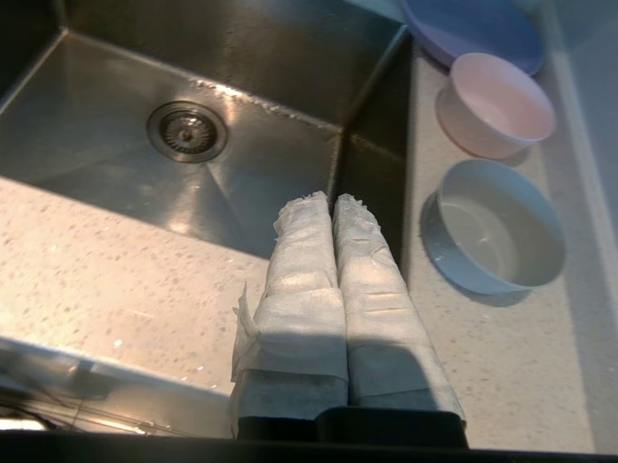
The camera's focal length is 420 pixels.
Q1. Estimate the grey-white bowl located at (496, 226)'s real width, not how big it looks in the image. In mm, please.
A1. Just about 122 millimetres.

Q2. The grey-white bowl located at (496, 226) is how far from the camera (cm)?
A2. Maybe 39.2 centimetres.

